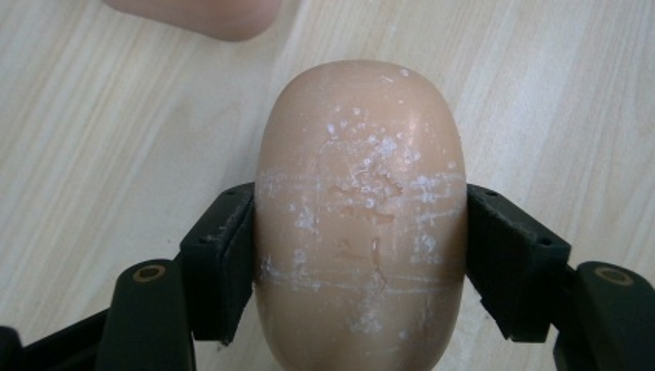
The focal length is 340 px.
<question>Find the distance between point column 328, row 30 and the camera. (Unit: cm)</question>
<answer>14.8 cm</answer>
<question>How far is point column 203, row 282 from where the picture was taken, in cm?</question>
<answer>6.8 cm</answer>
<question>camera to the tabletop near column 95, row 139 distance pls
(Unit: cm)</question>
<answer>14.4 cm</answer>
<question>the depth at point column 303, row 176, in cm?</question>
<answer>7.7 cm</answer>
